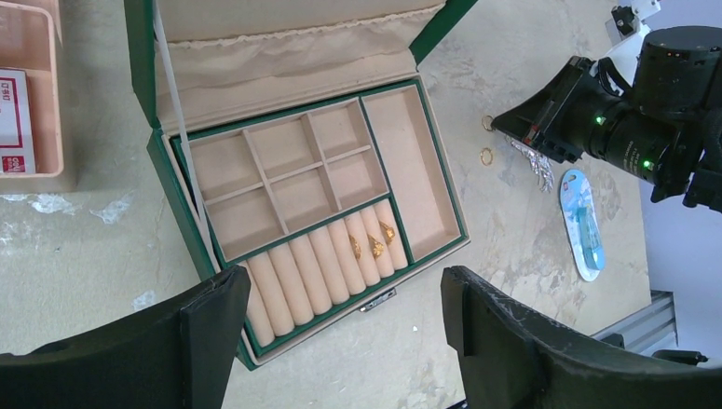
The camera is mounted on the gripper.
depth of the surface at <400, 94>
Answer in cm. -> Looks like 36.4 centimetres.
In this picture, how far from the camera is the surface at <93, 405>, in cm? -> About 6.4 centimetres.
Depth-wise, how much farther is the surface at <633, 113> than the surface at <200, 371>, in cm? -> 23.0 centimetres, approximately.
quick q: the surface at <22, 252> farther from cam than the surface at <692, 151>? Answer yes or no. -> No
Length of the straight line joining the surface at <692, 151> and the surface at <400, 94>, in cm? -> Around 23.8 centimetres, point to point.
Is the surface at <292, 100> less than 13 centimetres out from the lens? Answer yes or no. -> No
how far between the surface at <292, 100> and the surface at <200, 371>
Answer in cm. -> Around 22.7 centimetres.
